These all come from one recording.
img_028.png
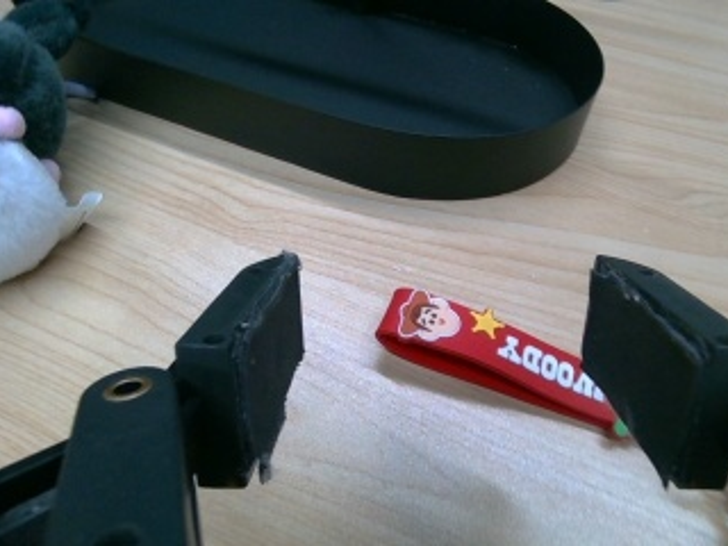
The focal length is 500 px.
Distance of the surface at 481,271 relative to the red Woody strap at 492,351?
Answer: approximately 43 mm
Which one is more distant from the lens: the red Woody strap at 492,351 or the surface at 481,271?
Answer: the surface at 481,271
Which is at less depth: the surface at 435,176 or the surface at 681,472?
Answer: the surface at 681,472
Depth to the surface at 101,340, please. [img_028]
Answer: approximately 154 mm
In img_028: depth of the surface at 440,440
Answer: approximately 132 mm
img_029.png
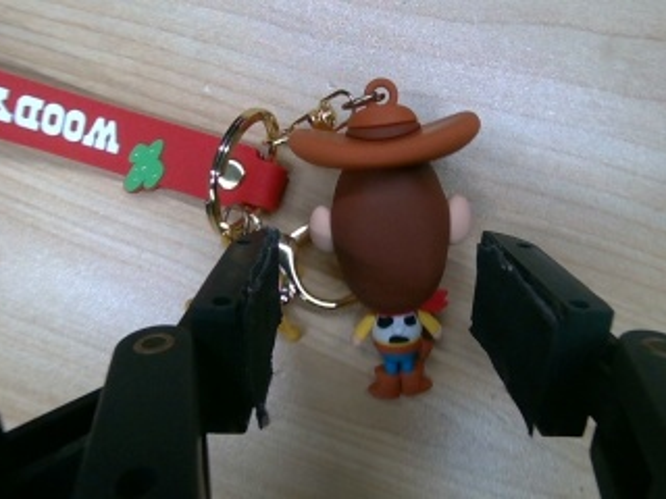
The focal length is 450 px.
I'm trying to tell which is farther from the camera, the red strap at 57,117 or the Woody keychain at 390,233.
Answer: the red strap
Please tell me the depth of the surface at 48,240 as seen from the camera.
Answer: approximately 123 mm
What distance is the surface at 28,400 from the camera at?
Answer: approximately 126 mm
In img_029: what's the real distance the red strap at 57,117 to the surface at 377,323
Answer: approximately 94 mm
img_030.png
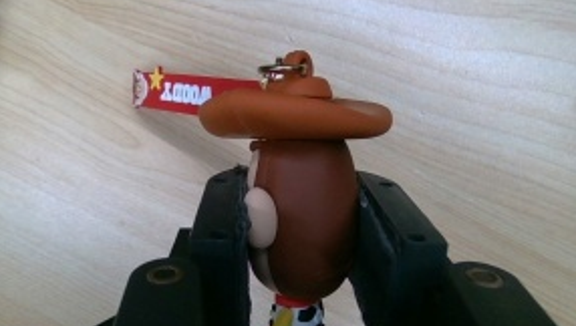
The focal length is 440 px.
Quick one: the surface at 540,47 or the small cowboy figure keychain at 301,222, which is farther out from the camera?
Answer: the surface at 540,47
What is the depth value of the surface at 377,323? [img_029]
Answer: approximately 95 mm
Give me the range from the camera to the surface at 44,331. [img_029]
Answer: approximately 124 mm
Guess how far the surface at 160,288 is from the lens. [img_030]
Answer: approximately 68 mm
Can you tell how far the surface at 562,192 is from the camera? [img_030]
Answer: approximately 218 mm
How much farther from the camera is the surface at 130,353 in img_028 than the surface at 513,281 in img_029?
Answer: 68 mm
